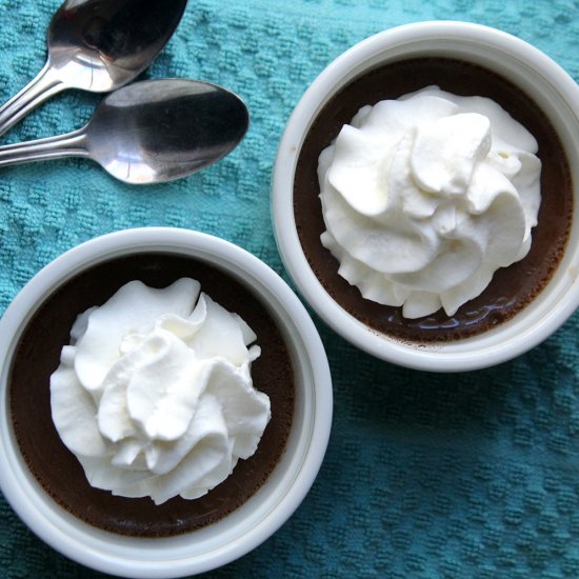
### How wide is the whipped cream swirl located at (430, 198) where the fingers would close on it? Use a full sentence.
The width across the whipped cream swirl located at (430, 198) works out to 5.7 centimeters.

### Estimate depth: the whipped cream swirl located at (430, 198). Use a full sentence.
The depth at the whipped cream swirl located at (430, 198) is 32.2 centimeters.

